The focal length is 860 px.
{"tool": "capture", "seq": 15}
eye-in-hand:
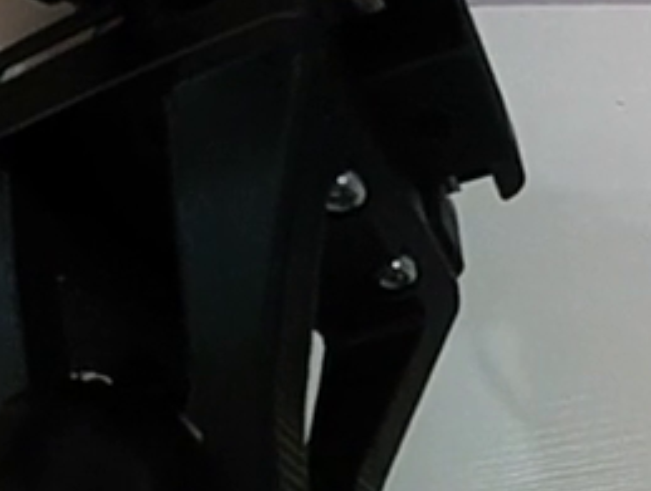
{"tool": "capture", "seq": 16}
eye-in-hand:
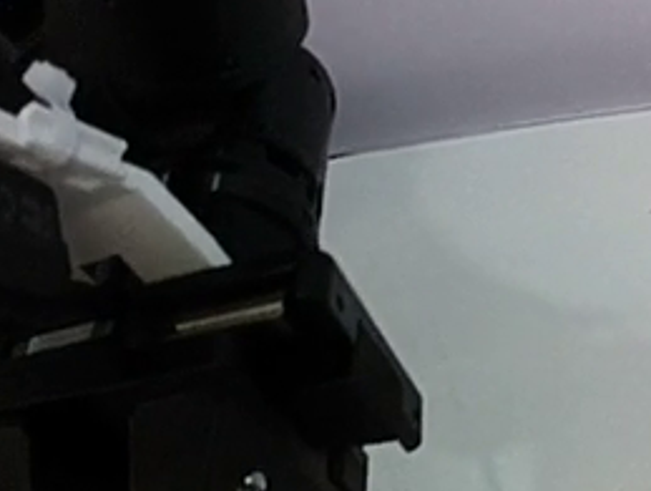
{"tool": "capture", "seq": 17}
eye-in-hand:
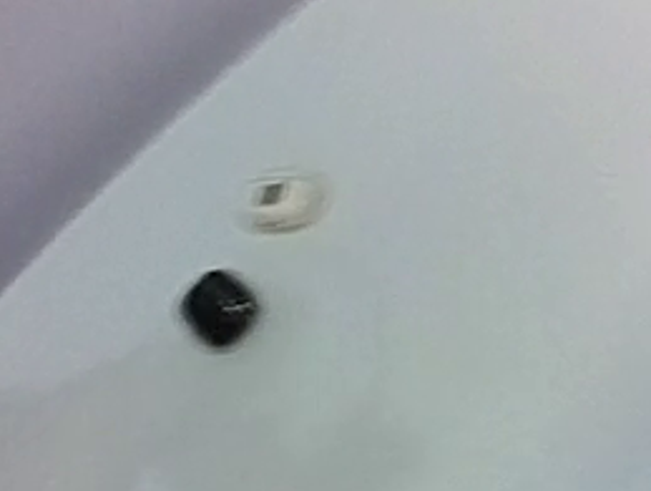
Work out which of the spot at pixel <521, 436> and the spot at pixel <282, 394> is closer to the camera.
The spot at pixel <521, 436>

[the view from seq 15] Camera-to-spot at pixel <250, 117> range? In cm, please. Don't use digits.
Eleven centimetres

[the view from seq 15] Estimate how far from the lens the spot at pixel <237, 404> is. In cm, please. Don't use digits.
Ten centimetres

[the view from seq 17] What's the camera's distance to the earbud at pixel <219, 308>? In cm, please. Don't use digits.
Fifty-five centimetres

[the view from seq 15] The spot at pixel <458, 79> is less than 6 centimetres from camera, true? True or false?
False

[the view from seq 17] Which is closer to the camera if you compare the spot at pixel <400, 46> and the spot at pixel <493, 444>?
The spot at pixel <493, 444>

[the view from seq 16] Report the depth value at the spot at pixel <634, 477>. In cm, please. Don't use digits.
Thirty-eight centimetres

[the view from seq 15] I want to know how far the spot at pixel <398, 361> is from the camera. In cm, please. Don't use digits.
Thirteen centimetres

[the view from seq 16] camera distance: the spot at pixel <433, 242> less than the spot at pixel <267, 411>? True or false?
False

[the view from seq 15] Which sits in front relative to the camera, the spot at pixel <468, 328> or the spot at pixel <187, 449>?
The spot at pixel <187, 449>

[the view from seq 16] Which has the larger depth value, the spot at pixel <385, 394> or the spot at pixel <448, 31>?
The spot at pixel <448, 31>

